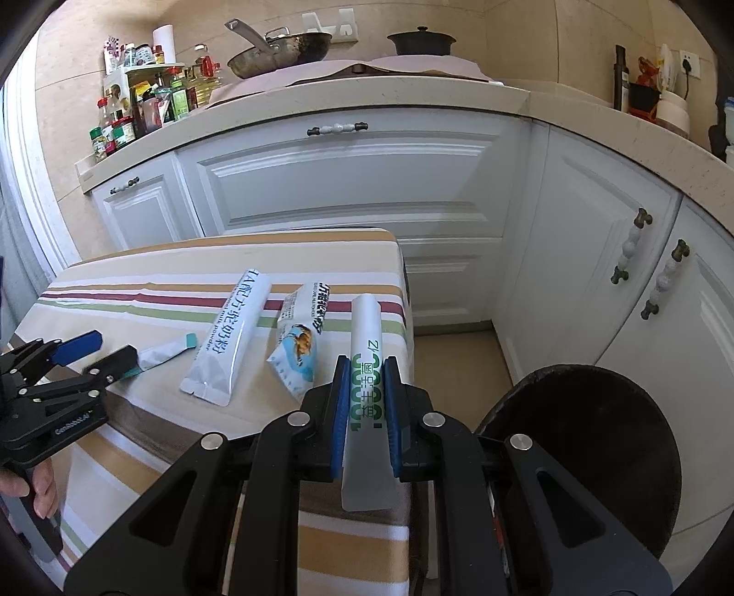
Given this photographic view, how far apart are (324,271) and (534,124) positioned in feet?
1.859

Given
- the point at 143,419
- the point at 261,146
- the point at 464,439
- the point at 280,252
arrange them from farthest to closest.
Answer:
the point at 261,146 > the point at 280,252 > the point at 143,419 > the point at 464,439

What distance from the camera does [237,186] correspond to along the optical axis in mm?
571

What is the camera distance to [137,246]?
63.8 cm

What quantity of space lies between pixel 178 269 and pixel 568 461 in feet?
1.822

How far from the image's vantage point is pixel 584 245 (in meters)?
0.381

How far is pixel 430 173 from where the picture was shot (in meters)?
0.563

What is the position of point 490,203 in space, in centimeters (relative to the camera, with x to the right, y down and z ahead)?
(29.0, -22.1, 60.4)

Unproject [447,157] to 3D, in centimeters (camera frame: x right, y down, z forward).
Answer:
(16.8, -29.6, 53.4)

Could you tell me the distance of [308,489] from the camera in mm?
117

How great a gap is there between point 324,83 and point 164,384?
1.752 ft

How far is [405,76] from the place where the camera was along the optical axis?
0.409 meters

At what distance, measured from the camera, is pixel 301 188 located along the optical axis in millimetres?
583

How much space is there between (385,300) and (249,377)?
11.7 centimetres

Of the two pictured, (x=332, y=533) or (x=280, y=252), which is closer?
(x=332, y=533)

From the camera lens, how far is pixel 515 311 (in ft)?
2.246

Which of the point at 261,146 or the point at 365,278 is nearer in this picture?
the point at 365,278
